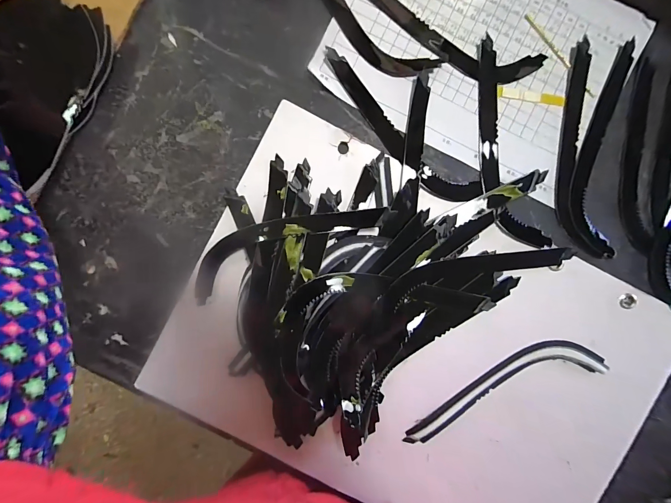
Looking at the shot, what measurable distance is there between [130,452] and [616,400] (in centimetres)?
142.0

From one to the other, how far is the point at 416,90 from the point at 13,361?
0.35 metres

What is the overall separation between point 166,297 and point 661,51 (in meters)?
0.55

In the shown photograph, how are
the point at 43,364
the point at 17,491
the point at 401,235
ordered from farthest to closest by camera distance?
the point at 401,235
the point at 43,364
the point at 17,491

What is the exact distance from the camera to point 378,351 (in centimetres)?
31.4

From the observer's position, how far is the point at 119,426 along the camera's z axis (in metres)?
1.13

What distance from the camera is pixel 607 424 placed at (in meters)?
0.32

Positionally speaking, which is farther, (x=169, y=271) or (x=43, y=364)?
(x=169, y=271)

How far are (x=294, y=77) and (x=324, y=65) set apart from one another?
31mm

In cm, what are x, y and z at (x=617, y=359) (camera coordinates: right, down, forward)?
(27.5, 10.6, 31.5)

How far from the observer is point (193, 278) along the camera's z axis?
31.5cm

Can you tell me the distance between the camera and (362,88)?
314 mm

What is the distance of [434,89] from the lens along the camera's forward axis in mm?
316

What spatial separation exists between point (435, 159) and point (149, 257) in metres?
0.30

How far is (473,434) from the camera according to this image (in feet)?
1.05

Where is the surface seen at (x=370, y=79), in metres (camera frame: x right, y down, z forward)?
(0.034, -0.167, 0.314)

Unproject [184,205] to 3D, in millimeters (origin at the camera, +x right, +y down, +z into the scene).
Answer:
(-147, -45, 315)

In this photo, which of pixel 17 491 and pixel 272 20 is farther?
pixel 272 20

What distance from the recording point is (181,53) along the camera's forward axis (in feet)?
1.02

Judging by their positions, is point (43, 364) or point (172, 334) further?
point (172, 334)

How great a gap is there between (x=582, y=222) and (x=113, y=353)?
48.4 centimetres

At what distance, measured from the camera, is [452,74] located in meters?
0.32

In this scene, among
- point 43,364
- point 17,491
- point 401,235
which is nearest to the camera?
point 17,491
